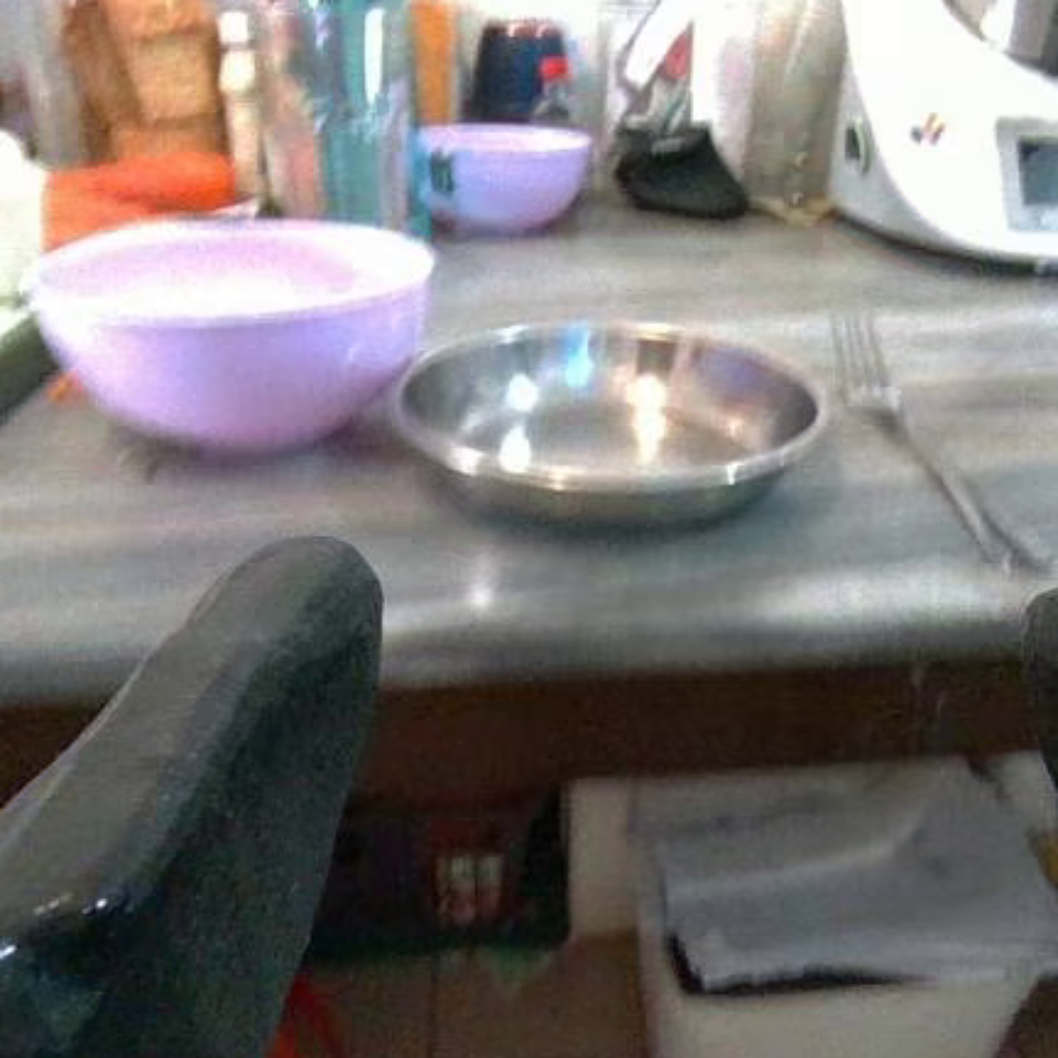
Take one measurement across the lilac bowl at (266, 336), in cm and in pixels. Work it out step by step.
Real span ~ 12.5 cm
Opposite edges: (45, 336), (422, 336)
Span in pixels = 422 - 45 = 377 px
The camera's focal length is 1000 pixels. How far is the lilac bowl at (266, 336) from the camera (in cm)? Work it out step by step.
Distance = focal length * real span / span in pixels = 1000 * 12.5 / 377 = 33.2 cm
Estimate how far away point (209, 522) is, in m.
0.325
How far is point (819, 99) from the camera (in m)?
0.831
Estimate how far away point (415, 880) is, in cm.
90.6
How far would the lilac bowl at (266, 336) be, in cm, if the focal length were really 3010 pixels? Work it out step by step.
Distance = focal length * real span / span in pixels = 3010 * 12.5 / 377 = 99.8 cm
